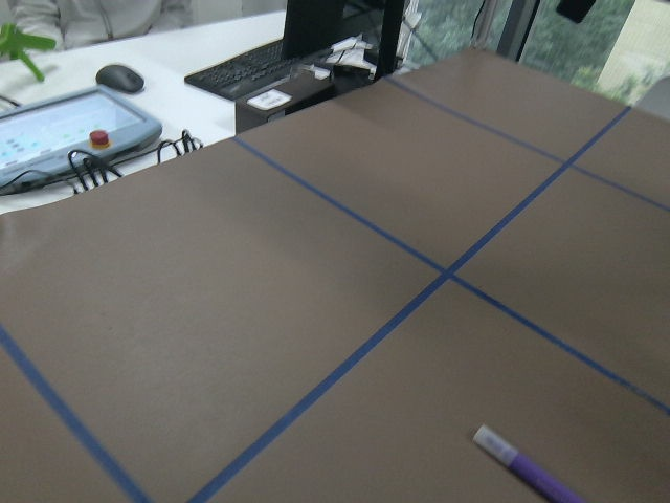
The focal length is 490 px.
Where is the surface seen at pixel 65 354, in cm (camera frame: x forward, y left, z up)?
(43.4, 24.1, -9.0)

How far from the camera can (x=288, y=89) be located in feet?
2.865

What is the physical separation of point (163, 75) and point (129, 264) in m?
0.624

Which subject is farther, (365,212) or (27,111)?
(27,111)

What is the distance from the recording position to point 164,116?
2.907ft

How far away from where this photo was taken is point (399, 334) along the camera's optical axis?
0.490 meters

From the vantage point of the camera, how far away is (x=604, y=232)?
635 mm

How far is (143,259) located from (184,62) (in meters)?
0.678

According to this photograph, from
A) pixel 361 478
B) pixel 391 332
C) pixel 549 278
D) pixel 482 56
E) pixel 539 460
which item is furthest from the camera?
pixel 482 56

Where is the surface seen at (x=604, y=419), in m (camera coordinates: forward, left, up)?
(0.451, -0.251, -0.155)

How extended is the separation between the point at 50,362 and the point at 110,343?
0.050 metres

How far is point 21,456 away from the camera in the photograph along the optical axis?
37.2cm

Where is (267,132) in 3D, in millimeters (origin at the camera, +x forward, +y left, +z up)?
(704, 98, 175)

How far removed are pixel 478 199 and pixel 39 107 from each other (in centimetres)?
74.1

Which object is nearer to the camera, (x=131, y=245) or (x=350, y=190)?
(x=131, y=245)

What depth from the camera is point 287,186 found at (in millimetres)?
628

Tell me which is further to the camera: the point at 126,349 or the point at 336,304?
the point at 336,304

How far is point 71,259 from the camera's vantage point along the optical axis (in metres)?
0.508

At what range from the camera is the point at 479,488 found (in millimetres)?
396

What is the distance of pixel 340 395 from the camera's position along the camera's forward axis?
1.434 ft

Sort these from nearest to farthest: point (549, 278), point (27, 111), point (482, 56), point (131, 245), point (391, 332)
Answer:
point (391, 332)
point (131, 245)
point (549, 278)
point (27, 111)
point (482, 56)

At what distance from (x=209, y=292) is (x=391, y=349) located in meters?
0.192

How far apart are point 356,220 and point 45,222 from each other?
1.157 ft
